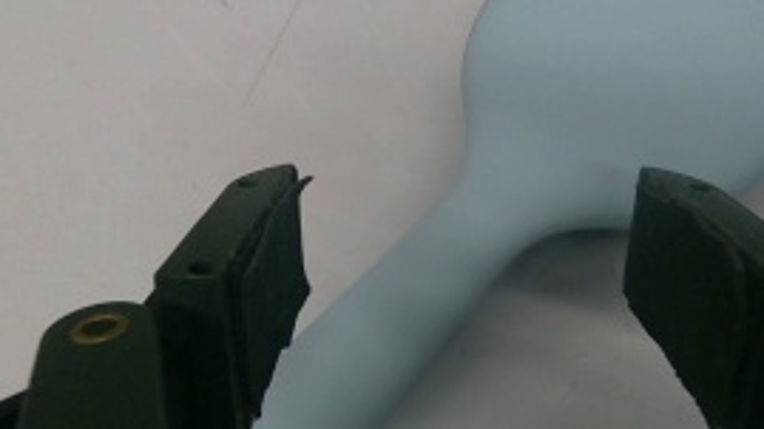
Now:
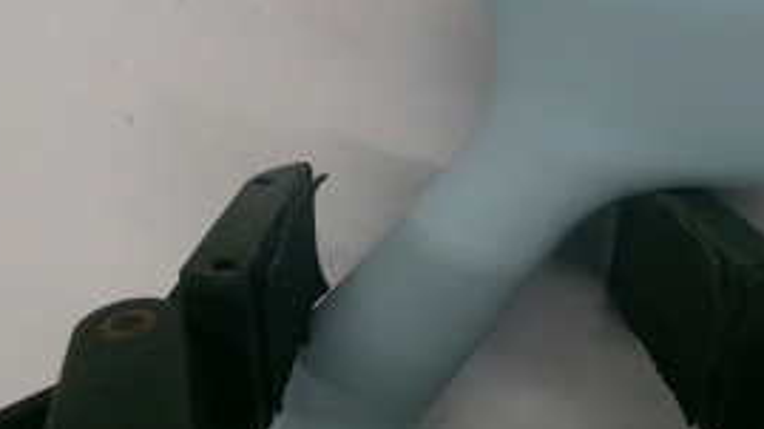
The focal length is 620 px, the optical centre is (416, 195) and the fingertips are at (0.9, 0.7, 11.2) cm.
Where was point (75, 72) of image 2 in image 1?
[156, 150]
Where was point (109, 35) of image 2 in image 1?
[187, 126]
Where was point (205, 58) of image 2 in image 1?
[259, 145]
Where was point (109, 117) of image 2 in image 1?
[178, 184]
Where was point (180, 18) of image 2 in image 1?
[243, 116]
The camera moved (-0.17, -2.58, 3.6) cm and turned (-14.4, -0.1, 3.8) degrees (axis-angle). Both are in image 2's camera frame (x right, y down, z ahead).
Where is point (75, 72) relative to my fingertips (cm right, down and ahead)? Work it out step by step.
In image 1: (156, 150)
Lens distortion: small
With the camera's turn undone = (156, 150) rotated by (14.4, 0.1, -3.8) degrees = (137, 6)
Disparity in y = 6 - 72 = -66 px
Pixels from centre = 6 - 195 = -189 px
Depth = (focal length * move down - pixels from centre * move ahead) / disparity = (620 * (-2.58) - (-189) * 3.6) / (-66) = (-1599.6 - (-680.4)) / (-66) = -919.2 / (-66) = 13.9 cm
Right of the camera = (x - centre x) * depth / focal length = (75 - 416) * 13.9 / 620 = -7.6 cm
Down from the camera = (y - centre y) * depth / focal length = (72 - 195) * 13.9 / 620 = -2.8 cm
From the fingertips = (right, down, depth) - fingertips = (-7.6, -2.8, 13.9) - (0.9, 0.7, 11.2) = (-8.5, -3.5, 2.7) cm
Would the fingertips close on that exact spot? no
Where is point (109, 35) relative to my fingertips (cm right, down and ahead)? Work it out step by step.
In image 1: (187, 126)
Lens distortion: small
With the camera's turn undone = (187, 126) rotated by (14.4, 0.1, -3.8) degrees = (165, -23)
Disparity in y = -23 - 35 = -58 px
Pixels from centre = -23 - 195 = -218 px
Depth = (focal length * move down - pixels from centre * move ahead) / disparity = (620 * (-2.58) - (-218) * 3.6) / (-58) = (-1599.6 - (-784.8)) / (-58) = -814.8 / (-58) = 14.0 cm
Right of the camera = (x - centre x) * depth / focal length = (109 - 416) * 14.0 / 620 = -6.9 cm
Down from the camera = (y - centre y) * depth / focal length = (35 - 195) * 14.0 / 620 = -3.6 cm
From the fingertips = (right, down, depth) - fingertips = (-6.9, -3.6, 14.0) - (0.9, 0.7, 11.2) = (-7.8, -4.3, 2.8) cm
Would the fingertips close on that exact spot? no
